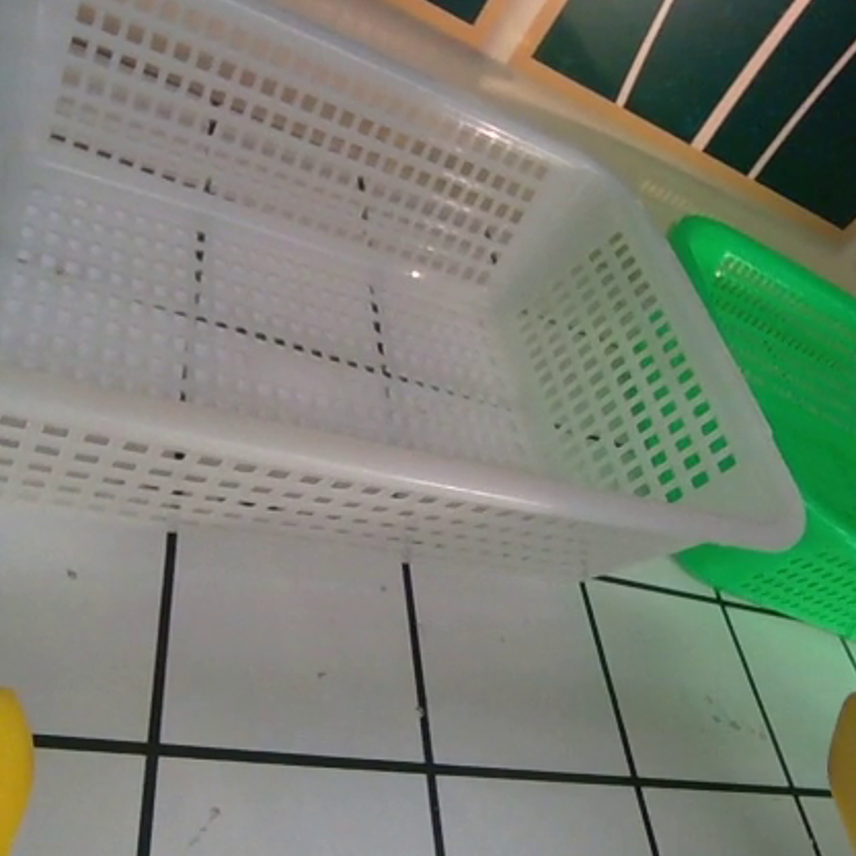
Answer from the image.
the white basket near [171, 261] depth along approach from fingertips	0.314 m.
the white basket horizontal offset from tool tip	0.121 m left.
